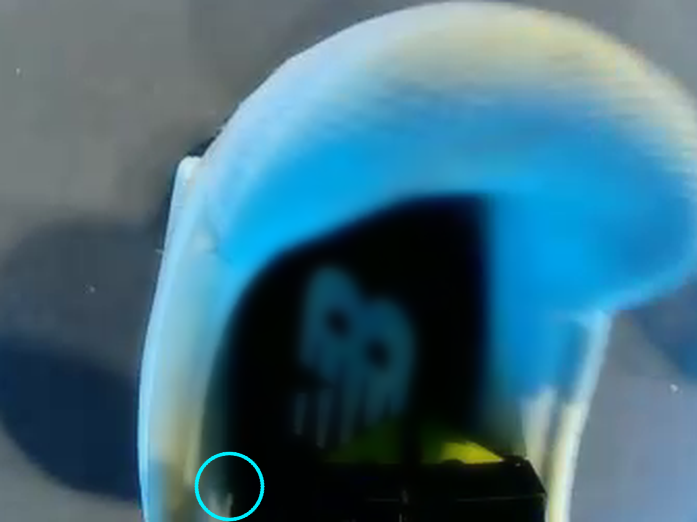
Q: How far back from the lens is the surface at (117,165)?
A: About 12.4 centimetres.
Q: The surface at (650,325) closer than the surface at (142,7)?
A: No
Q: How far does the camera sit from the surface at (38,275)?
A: Estimated at 11.9 centimetres.
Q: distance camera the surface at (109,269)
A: Looks like 12.5 centimetres.
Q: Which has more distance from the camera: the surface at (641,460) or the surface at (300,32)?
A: the surface at (641,460)
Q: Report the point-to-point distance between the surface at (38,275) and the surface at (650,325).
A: Roughly 26.0 centimetres.
